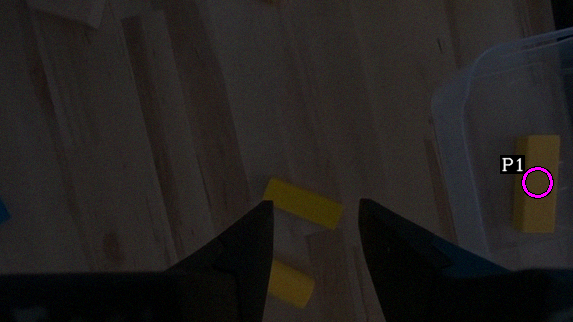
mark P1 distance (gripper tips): 10.4in
